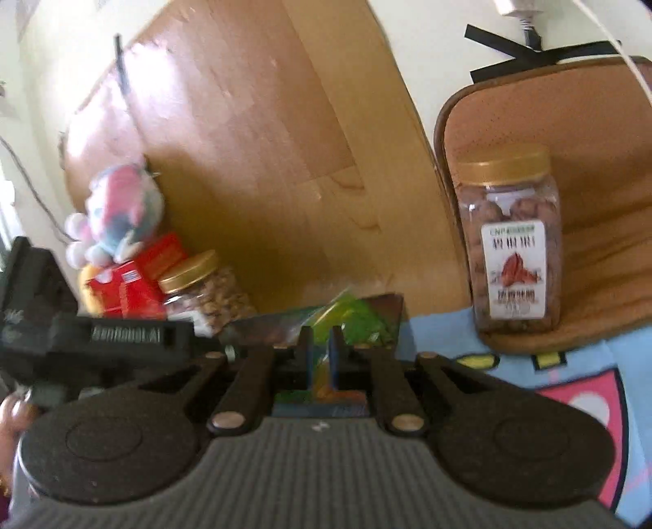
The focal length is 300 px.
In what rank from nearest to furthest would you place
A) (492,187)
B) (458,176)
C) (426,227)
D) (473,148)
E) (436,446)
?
1. (436,446)
2. (492,187)
3. (458,176)
4. (473,148)
5. (426,227)

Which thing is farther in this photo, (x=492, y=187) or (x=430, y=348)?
(x=430, y=348)

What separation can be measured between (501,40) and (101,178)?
614 mm

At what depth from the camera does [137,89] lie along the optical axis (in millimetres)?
384

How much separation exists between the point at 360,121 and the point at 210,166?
23.1 centimetres

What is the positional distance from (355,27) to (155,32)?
1.039 ft

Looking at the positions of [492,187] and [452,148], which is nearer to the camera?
[492,187]

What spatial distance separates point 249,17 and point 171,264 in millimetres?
369

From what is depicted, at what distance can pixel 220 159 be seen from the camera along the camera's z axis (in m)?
0.407

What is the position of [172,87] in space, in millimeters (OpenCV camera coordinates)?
(-219, -262, 366)

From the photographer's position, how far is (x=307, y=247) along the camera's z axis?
43.2 centimetres

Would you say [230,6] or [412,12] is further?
[230,6]

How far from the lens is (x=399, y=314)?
0.237 m

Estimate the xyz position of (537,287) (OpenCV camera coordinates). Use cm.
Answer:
(19.1, 2.3, 21.4)

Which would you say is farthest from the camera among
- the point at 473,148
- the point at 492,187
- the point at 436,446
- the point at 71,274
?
the point at 71,274

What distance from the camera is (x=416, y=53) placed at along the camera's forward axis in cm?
26.1

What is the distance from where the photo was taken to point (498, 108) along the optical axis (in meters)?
0.244

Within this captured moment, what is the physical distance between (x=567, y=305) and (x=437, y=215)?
0.619 ft

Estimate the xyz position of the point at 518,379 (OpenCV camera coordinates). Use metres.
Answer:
(0.167, 0.098, 0.198)

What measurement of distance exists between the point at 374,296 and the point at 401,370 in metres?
0.196

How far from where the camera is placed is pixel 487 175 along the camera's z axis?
8.42 inches

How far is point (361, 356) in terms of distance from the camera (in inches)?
3.69

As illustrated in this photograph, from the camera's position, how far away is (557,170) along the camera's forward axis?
0.240 metres
